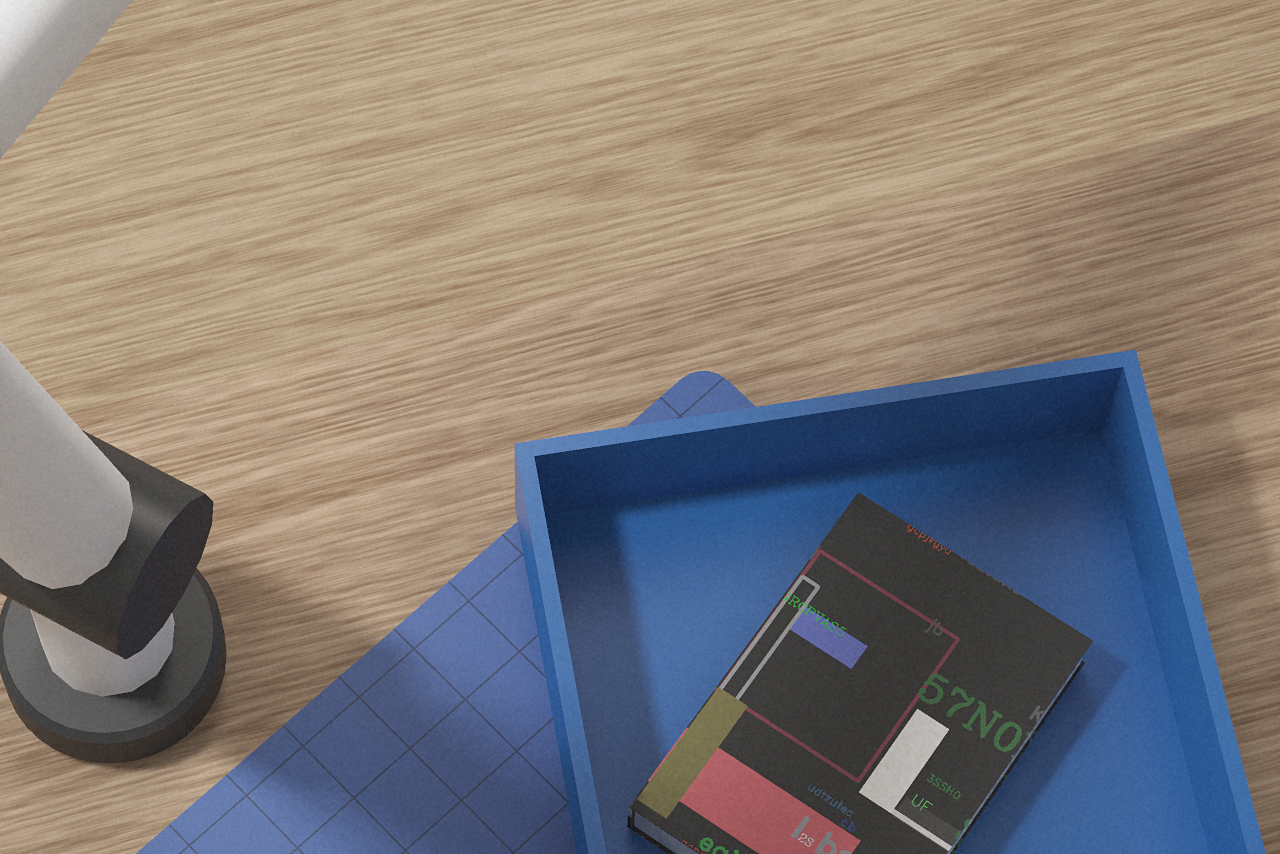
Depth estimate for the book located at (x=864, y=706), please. approximately 1.77 meters
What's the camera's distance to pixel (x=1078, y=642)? approximately 1.78 meters
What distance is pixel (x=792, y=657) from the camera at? approximately 1.78 meters
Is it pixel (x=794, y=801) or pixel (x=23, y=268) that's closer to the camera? pixel (x=794, y=801)
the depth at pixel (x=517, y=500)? approximately 1.81 meters
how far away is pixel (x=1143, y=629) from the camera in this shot approximately 1.82 meters
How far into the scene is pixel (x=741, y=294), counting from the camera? approximately 1.89 meters
